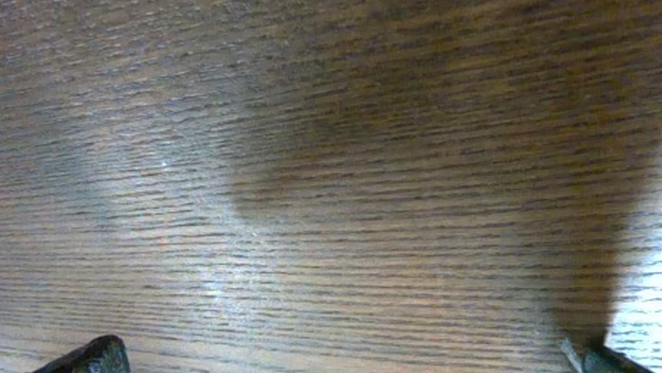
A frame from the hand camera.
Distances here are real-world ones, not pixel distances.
how far between the spot at pixel 549,141 and the spot at pixel 148,105
Answer in a sentence.

In the real scene, the spot at pixel 549,141 and the spot at pixel 148,105 are separated by 74 mm, point to point.

what depth is the spot at pixel 514,208 at
Answer in a sentence.

The camera sees the spot at pixel 514,208 at a depth of 80 mm.

Which one is farther, camera-wise: the spot at pixel 346,58 or the spot at pixel 266,285? Answer in a sentence.

Comparing the spot at pixel 346,58 with the spot at pixel 266,285, the object at greater depth is the spot at pixel 266,285.

Depth to the spot at pixel 16,43, please. Answer in a sentence.

From the viewpoint of this photo, the spot at pixel 16,43 is 97 mm away.

What's the camera depth reading for the spot at pixel 148,105? Answer in a sentence.

The camera is separated from the spot at pixel 148,105 by 94 mm.

Estimate the camera's range to the spot at pixel 605,331. Answer in a sentence.

From the lens, the spot at pixel 605,331 is about 88 mm away.

Work out how far the spot at pixel 549,141 is from the camera's viewpoint. Answer in a sentence.

The range from the camera to the spot at pixel 549,141 is 72 mm.

